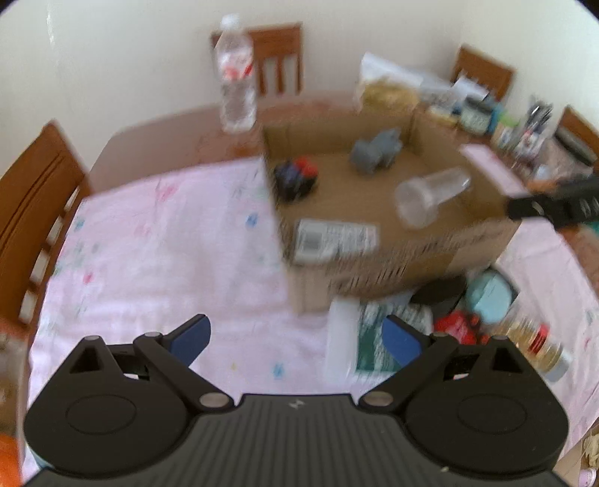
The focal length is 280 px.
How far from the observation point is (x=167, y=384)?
6.7cm

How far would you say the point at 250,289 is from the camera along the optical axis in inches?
10.42

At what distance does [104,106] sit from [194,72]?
466 mm

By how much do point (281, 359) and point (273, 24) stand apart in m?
1.268

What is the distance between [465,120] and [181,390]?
67.9 cm

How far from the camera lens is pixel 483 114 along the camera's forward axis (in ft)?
1.471

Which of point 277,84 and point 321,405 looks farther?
point 277,84

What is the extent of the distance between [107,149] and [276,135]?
0.421 metres

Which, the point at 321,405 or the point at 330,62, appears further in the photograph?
the point at 330,62

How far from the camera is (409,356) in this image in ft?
0.341

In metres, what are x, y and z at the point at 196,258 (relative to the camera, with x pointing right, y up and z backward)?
(-0.107, -0.007, -0.288)

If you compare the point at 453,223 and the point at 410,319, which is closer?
the point at 410,319

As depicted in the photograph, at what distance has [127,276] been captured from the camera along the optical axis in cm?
27.2

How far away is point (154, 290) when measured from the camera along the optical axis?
26.0cm

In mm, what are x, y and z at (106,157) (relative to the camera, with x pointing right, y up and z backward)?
(-401, 199, -465)

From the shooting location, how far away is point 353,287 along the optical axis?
8.76 inches

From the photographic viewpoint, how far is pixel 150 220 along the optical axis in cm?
32.6

